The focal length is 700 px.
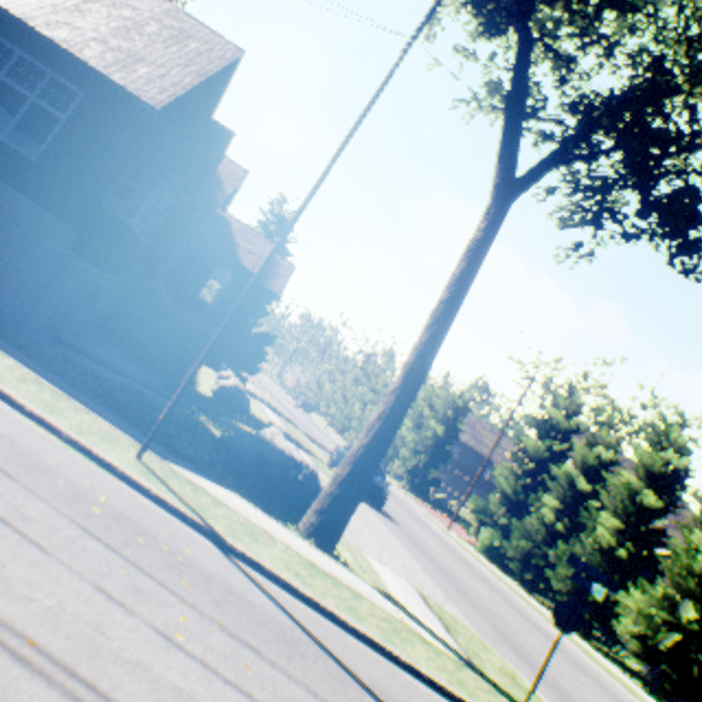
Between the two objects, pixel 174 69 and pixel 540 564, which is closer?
pixel 174 69

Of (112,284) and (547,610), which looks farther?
(547,610)

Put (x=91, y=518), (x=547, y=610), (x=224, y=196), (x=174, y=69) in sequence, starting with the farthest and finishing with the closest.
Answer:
(x=547, y=610), (x=224, y=196), (x=174, y=69), (x=91, y=518)

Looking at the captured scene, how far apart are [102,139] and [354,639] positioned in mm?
11826

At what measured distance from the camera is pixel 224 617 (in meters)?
7.77

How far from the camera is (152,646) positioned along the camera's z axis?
6062 millimetres

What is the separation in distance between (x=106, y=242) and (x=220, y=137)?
4.93 meters

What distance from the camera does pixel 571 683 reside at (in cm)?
2031

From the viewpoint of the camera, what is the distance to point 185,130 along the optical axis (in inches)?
773

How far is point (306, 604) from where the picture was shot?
34.2 feet

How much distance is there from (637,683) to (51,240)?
99.0 ft

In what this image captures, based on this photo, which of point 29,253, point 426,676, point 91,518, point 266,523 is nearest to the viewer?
point 91,518

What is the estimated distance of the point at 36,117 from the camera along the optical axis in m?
27.7

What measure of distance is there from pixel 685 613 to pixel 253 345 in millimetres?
32345

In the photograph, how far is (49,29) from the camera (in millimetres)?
15239

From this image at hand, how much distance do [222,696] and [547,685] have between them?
1309cm

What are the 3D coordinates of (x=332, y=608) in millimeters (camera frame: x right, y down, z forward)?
(-353, 3421, 10600)

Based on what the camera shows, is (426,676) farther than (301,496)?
No

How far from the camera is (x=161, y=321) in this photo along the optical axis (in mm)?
35437

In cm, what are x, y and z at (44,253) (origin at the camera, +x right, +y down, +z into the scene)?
(-774, -247, 1676)

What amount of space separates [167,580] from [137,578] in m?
0.56

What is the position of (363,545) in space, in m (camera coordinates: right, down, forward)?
(0.14, 4.57, 18.75)

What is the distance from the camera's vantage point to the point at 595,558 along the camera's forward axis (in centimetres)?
3800
